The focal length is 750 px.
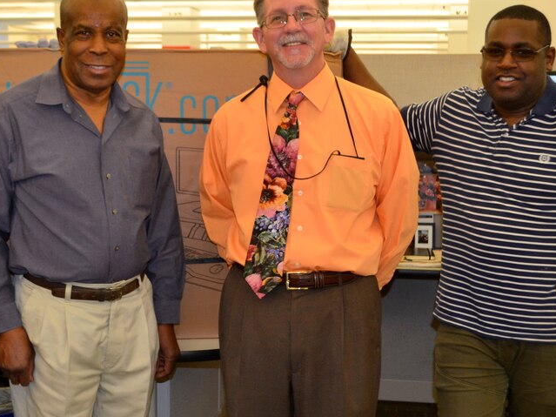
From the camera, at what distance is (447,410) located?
191cm

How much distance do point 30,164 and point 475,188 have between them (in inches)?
41.6

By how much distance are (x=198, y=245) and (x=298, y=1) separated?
84 cm

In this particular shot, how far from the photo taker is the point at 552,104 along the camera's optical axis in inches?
71.8

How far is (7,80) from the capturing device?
2.18 m

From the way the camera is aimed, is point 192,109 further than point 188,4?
No

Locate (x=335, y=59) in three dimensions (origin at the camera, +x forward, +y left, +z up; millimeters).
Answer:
(2160, -162, 423)

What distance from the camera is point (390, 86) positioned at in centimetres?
341

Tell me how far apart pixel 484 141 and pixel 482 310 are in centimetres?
41

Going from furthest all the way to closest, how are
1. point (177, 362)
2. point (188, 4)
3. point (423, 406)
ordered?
point (188, 4) → point (423, 406) → point (177, 362)

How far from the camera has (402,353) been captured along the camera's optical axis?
3688 mm

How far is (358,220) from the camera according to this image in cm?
172

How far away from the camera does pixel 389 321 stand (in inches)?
145

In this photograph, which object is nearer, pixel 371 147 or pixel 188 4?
pixel 371 147

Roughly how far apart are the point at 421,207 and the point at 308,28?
66.3 inches

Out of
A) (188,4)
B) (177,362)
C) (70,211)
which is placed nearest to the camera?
(70,211)

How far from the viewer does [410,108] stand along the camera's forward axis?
83.3 inches

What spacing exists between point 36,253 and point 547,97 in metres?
1.25

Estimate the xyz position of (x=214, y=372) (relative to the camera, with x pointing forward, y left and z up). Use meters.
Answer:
(3.10, 0.27, -0.69)

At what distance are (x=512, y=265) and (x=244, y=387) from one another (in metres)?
0.71

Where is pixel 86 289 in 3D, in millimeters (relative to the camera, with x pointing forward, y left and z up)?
(1663, 434, -183)

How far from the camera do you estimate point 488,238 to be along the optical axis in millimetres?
1840

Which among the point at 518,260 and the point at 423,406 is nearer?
the point at 518,260
